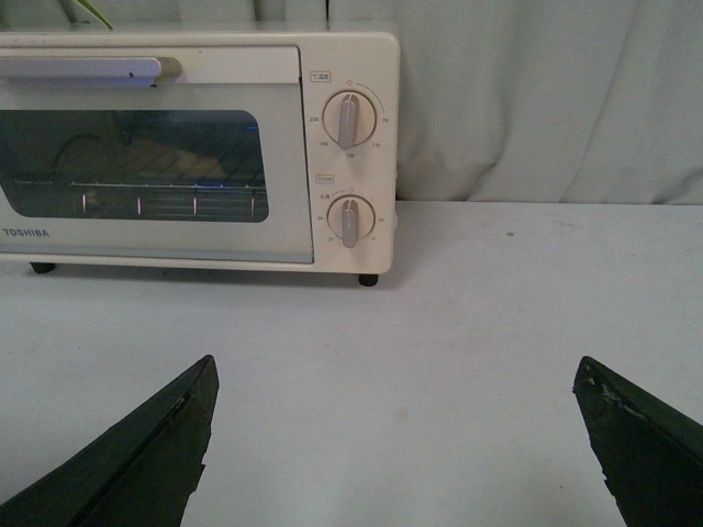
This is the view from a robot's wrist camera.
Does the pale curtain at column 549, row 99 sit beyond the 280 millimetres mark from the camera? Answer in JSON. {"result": true}
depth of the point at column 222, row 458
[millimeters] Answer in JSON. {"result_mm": 250}
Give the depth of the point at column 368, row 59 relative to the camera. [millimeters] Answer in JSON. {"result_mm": 275}
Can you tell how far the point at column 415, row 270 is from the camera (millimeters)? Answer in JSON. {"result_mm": 421}
